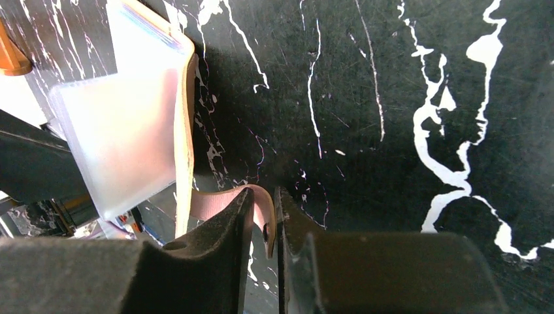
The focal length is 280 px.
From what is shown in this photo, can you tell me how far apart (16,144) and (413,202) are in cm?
18.7

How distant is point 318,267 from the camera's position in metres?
0.033

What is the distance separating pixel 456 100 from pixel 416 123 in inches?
0.52

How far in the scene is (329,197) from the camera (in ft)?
0.427

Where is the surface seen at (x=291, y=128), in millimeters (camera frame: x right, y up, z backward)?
(6, 14, -128)

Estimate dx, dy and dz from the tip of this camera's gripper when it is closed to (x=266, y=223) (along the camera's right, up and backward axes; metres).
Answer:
(0.002, -0.018, -0.009)

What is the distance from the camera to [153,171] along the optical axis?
15.4 cm

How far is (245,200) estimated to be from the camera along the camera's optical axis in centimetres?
12.1

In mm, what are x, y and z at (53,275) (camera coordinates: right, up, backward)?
(-24, -13, -31)

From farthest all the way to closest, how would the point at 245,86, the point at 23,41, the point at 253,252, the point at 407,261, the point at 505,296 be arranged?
the point at 23,41 → the point at 253,252 → the point at 245,86 → the point at 505,296 → the point at 407,261

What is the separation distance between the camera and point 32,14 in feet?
1.068

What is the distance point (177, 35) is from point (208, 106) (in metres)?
0.041

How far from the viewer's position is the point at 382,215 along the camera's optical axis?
0.375 feet

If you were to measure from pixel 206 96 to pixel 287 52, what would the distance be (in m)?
0.066

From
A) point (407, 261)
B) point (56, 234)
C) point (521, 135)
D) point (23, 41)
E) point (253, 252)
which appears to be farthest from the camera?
point (23, 41)

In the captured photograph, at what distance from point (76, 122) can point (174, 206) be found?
0.169 m

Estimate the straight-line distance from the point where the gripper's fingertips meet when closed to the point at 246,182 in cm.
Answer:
2.4

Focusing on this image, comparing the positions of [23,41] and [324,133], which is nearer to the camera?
[324,133]

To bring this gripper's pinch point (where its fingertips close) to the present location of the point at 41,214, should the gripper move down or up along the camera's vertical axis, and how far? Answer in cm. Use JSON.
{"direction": "down", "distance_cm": 5.2}

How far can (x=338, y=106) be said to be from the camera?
0.107 meters

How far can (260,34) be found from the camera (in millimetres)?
117

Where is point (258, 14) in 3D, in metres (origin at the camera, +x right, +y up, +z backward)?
(-0.008, 0.059, -0.114)

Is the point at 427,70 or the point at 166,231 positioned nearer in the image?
the point at 427,70

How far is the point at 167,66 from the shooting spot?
152 mm

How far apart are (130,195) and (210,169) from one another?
2.20 inches

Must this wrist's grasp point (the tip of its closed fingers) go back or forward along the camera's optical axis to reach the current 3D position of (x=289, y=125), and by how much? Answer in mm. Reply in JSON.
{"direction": "back", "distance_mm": 21}

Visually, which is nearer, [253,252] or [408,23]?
[408,23]
